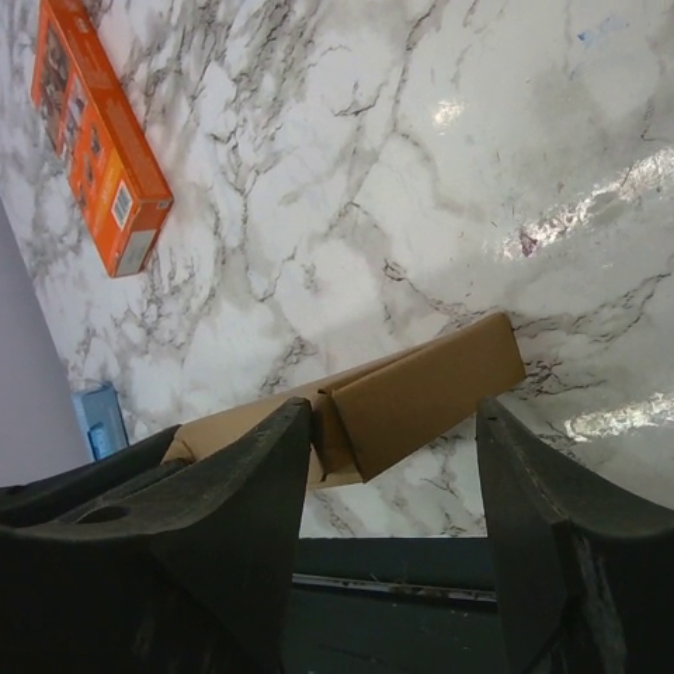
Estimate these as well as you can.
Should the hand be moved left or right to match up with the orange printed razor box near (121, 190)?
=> Left
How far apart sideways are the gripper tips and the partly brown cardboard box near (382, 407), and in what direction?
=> 0.4 centimetres to the left
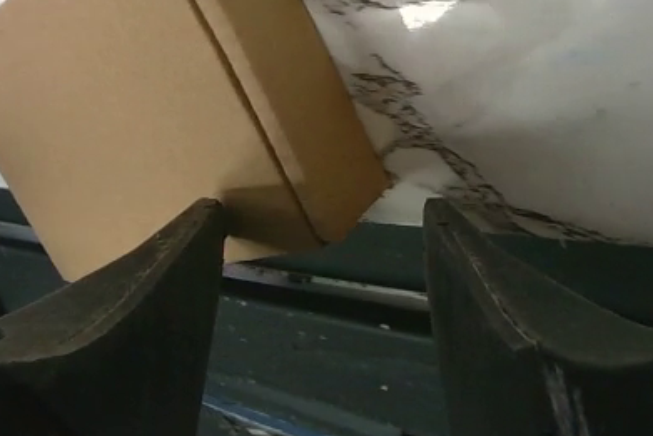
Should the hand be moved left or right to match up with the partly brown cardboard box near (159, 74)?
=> Left
